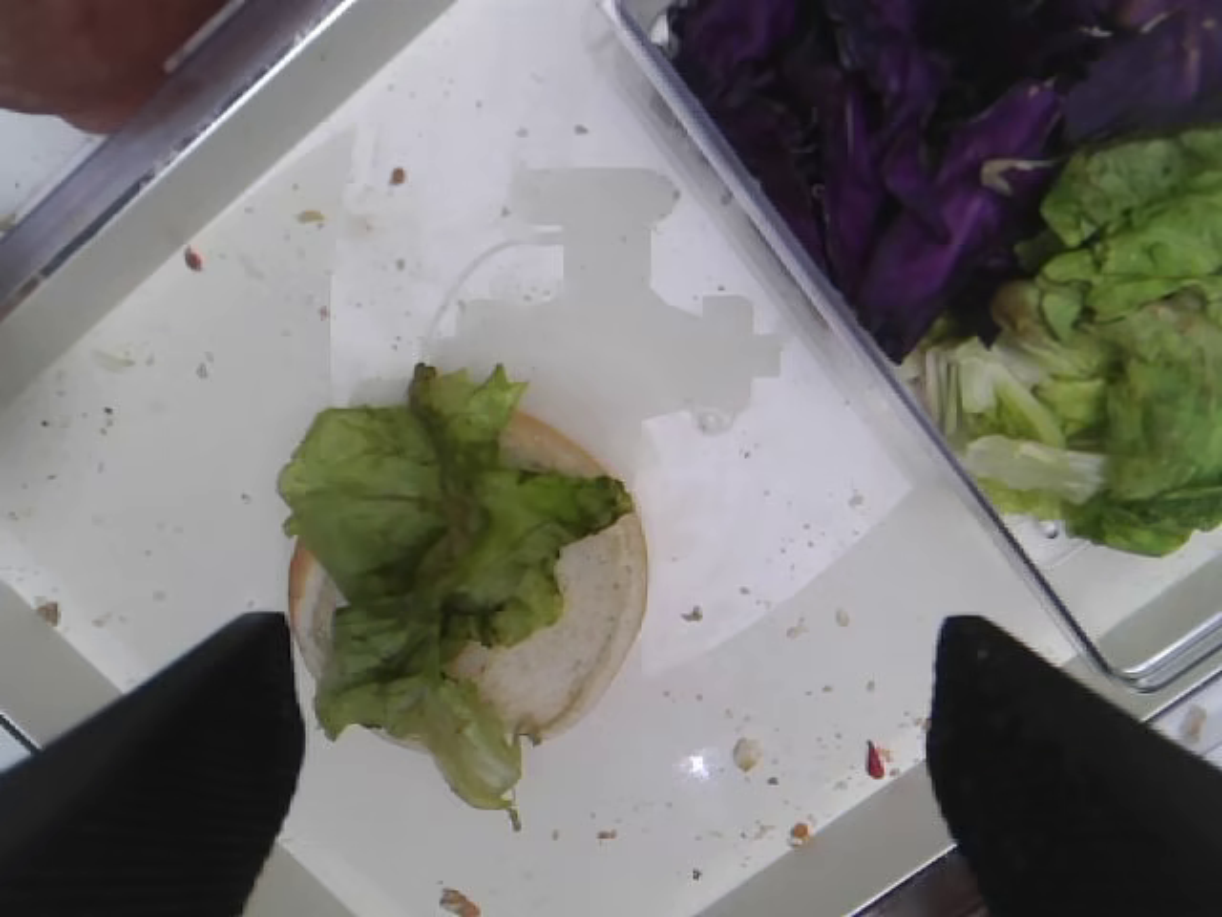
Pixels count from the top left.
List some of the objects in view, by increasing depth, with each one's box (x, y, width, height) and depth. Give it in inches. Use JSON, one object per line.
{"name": "green lettuce leaf", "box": [1041, 181, 181, 140], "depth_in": 7.9}
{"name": "green lettuce leaf", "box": [1041, 128, 181, 120], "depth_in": 8.1}
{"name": "clear plastic container", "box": [0, 0, 349, 319], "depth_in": 8.1}
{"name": "green lettuce leaf", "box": [1100, 298, 122, 203], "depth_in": 8.2}
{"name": "purple cabbage", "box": [670, 0, 552, 359], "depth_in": 8.2}
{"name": "green lettuce leaf", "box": [991, 281, 118, 101], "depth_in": 8.3}
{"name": "green lettuce leaf", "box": [1016, 229, 49, 46], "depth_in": 8.3}
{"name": "green lettuce leaf", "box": [279, 367, 353, 441], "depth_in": 8.5}
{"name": "green lettuce leaf", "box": [962, 436, 145, 68], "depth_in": 8.6}
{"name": "green lettuce leaf", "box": [1035, 378, 72, 65], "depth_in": 8.7}
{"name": "green lettuce leaf", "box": [951, 340, 114, 107], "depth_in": 8.7}
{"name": "green lettuce leaf", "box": [1065, 485, 157, 71], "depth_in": 8.8}
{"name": "green lettuce leaf", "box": [978, 478, 87, 44], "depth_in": 8.9}
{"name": "brown round object", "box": [288, 413, 359, 326], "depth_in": 9.6}
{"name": "clear plastic container", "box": [605, 0, 617, 692], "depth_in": 10.1}

